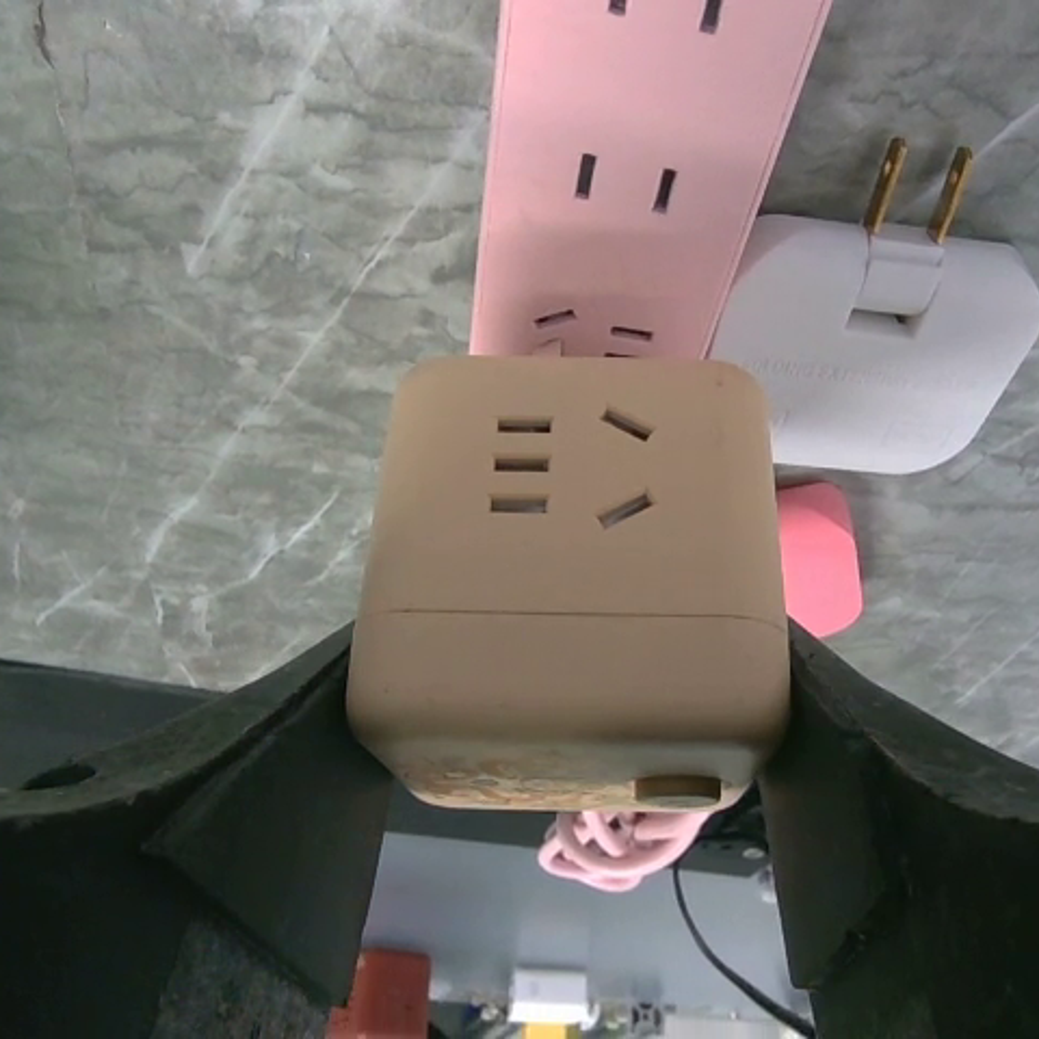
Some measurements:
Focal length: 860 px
<question>the tan cube at (572, 544), width</question>
<answer>0.054 m.</answer>
<question>how far away is the tan cube at (572, 544) from the camera in this shot</question>
<answer>0.110 m.</answer>
